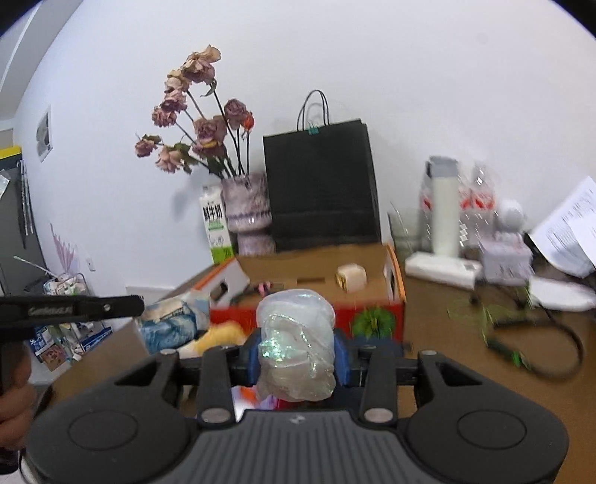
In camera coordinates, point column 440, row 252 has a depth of 531mm.
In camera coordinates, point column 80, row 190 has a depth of 1156mm.
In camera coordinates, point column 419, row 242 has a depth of 590mm.
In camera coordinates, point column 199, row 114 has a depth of 754mm.
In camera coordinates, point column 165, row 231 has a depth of 1001mm.
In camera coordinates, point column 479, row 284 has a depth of 435mm.
